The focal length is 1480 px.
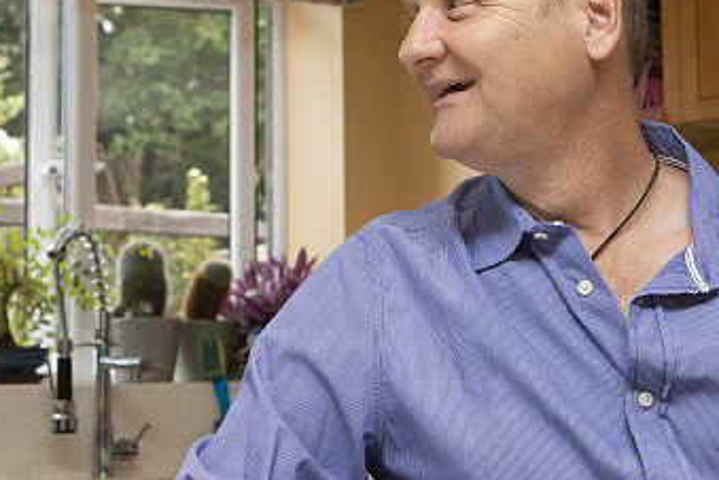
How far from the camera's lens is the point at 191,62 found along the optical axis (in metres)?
4.20

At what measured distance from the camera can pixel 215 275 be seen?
3759mm

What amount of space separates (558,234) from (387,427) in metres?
0.22

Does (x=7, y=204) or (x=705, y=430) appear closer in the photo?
(x=705, y=430)

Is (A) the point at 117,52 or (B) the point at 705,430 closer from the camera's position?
(B) the point at 705,430

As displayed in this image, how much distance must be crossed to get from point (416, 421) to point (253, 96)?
3.17 metres

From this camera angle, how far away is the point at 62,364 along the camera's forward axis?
3.21m

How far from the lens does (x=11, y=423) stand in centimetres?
326

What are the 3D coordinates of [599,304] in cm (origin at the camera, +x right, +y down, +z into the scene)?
(20, 5, 122)

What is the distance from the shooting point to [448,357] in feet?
4.00

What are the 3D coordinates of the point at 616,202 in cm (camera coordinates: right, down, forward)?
(23, -3, 134)

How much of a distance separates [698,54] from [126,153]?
1.57 metres

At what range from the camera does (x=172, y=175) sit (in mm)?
4091

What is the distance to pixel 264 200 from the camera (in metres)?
4.32

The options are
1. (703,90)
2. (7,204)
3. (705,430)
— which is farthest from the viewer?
(7,204)

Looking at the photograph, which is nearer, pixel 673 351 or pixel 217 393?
pixel 673 351

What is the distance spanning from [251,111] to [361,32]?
393mm

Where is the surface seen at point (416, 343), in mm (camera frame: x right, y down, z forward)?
(47, 85, 1218)

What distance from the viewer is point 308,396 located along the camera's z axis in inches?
47.2

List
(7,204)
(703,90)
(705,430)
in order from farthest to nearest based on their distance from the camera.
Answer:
(7,204) → (703,90) → (705,430)

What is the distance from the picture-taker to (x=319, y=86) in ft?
14.1

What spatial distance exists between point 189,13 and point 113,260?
0.81 m

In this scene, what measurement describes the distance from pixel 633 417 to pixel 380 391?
0.67 feet
